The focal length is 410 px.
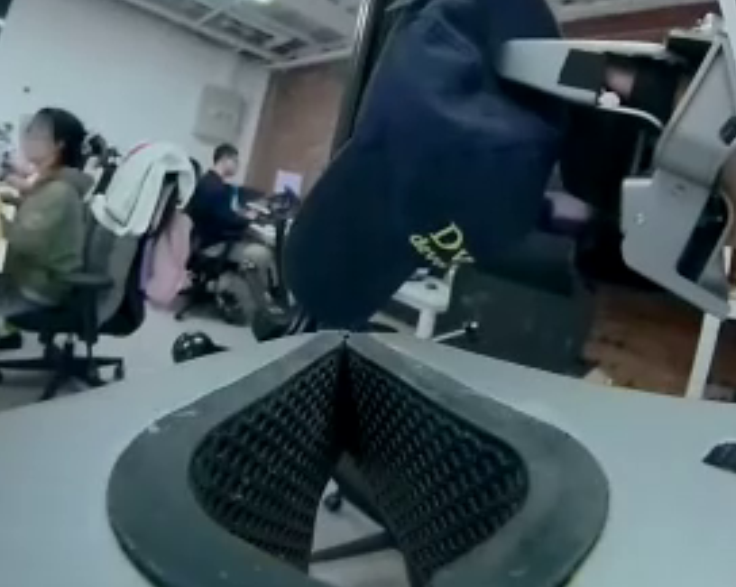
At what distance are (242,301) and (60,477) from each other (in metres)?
3.204

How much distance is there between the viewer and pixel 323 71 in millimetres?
3706

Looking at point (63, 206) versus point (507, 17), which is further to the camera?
point (63, 206)

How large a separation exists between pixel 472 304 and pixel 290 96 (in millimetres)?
3569

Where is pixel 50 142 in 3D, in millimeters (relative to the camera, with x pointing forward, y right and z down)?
(1154, -1142, -454)

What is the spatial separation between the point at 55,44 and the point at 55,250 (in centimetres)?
318.2

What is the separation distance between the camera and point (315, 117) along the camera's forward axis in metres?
3.758

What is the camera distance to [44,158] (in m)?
1.186

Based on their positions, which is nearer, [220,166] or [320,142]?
[220,166]

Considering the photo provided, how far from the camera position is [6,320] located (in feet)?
4.210

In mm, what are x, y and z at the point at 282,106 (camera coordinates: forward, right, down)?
(4163, -960, -2041)

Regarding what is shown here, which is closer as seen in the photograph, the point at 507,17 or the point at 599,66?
the point at 599,66

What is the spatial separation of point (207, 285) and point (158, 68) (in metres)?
2.383

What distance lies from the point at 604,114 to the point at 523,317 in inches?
50.89

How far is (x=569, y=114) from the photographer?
0.660 feet

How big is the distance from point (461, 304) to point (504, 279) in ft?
0.617

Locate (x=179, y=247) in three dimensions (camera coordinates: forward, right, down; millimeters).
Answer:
(1741, -835, -168)

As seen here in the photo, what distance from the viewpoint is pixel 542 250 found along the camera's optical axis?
4.269 ft

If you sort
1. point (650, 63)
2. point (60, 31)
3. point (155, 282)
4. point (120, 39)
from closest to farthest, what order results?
point (650, 63) < point (155, 282) < point (60, 31) < point (120, 39)

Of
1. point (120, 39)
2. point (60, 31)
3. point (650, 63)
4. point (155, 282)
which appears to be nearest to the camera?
point (650, 63)

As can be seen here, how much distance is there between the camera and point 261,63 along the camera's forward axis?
165.06 inches

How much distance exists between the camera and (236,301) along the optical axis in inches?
125.71

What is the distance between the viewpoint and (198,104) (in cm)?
395.4
